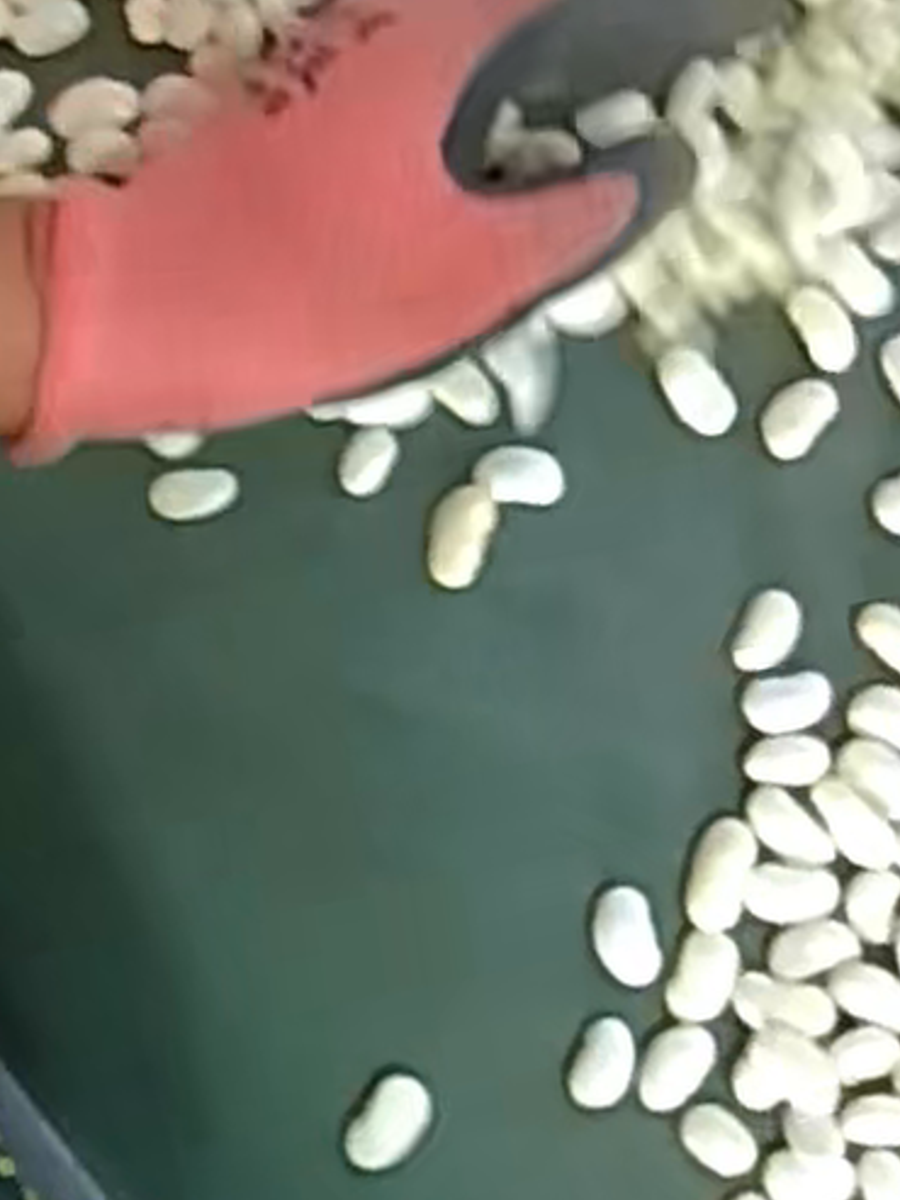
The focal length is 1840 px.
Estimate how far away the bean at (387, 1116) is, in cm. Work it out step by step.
Endpoints: (417, 1076), (359, 1173)
Real span: about 2.5 cm
Span in the image = sqrt((417 - 359)^2 + (1173 - 1076)^2) = 113 px
Depth = focal length * real span / span in the image = 1840 * 2.5 / 113 = 40.7 cm
